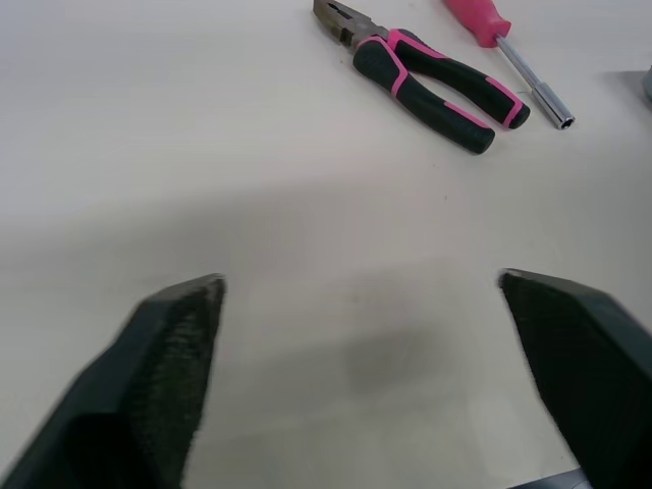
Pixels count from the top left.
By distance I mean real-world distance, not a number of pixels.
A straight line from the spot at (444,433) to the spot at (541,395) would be 41 mm long.
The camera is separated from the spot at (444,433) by 118 mm.
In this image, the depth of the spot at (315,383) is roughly 120 mm.
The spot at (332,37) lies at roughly 219 mm from the camera.
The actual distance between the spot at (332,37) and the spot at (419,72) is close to 52 mm.
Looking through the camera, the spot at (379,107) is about 195 mm away.
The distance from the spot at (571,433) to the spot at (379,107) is 159 mm.
